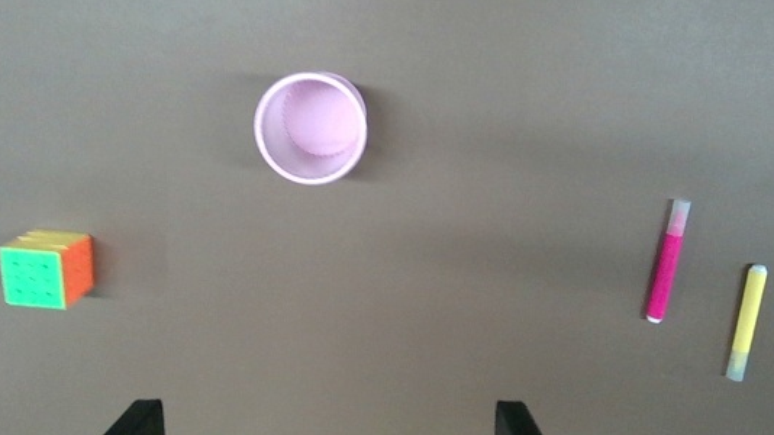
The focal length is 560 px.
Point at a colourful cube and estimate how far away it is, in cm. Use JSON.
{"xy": [44, 268], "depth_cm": 53.6}
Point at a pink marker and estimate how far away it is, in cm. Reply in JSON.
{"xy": [668, 263], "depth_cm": 56.8}
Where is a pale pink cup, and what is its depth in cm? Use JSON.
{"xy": [309, 126], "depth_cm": 54.1}
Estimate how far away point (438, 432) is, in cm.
64.4
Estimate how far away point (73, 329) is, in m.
0.621
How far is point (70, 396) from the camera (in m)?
0.647
